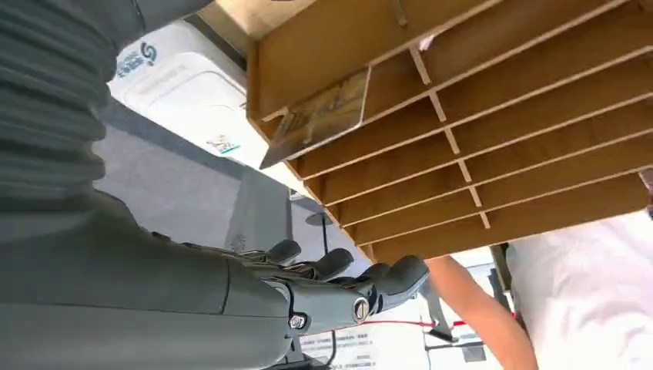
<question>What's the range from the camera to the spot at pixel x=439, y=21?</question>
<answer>The camera is 15.4 cm from the spot at pixel x=439, y=21.</answer>
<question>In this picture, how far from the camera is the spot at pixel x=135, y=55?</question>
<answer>The camera is 20.0 cm from the spot at pixel x=135, y=55.</answer>
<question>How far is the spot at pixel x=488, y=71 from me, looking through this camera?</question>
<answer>18.8 cm or so.</answer>
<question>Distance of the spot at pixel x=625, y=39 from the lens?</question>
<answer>The depth is 15.7 cm.</answer>
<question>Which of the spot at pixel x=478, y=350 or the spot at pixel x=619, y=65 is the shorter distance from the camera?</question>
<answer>The spot at pixel x=619, y=65 is nearer the lens.</answer>
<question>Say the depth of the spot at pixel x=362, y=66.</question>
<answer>Estimated at 17.2 cm.</answer>
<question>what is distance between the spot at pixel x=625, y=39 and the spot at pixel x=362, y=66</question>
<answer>I get 12.5 cm.</answer>
